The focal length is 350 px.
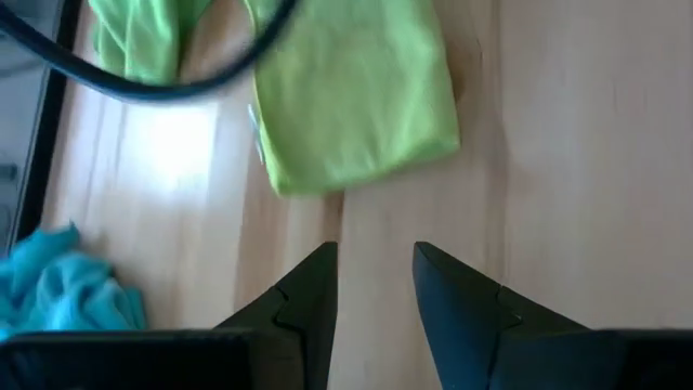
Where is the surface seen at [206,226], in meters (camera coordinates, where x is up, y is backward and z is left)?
(-0.023, -0.286, 0.117)

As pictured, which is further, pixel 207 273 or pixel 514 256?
pixel 207 273

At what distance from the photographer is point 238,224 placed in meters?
0.271

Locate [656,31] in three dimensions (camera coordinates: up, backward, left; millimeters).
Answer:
(81, -169, -150)

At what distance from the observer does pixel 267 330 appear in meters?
0.056

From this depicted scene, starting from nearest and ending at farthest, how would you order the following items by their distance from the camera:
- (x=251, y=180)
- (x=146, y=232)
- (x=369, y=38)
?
(x=369, y=38) → (x=251, y=180) → (x=146, y=232)

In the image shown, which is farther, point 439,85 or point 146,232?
point 146,232

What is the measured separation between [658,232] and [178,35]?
14.96 inches

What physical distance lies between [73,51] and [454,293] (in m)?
0.570

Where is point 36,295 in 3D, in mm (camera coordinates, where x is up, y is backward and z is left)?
(-92, -330, 298)

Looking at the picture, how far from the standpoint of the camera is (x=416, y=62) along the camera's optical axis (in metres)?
0.201

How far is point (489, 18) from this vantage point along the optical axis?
0.681 feet

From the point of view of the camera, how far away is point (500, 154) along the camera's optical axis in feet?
0.634

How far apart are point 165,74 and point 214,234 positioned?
0.164m

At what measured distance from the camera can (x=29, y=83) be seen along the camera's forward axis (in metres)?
0.445

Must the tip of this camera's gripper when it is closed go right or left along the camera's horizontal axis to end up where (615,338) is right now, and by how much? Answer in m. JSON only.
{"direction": "right", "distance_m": 0.018}

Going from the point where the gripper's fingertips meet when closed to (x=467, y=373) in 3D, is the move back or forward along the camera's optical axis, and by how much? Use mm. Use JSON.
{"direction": "back", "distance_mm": 39}

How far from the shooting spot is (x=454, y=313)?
0.076 m

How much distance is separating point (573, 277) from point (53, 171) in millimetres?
531

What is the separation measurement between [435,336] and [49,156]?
1.706 ft

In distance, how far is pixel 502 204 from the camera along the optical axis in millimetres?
189

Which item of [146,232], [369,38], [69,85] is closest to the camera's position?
[369,38]

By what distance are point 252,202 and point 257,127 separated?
0.196ft

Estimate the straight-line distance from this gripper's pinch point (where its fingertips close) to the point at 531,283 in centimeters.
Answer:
10.9

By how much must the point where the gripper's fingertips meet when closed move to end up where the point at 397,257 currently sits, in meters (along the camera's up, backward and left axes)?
(-0.016, -0.101, -0.019)

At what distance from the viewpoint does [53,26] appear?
0.447 m
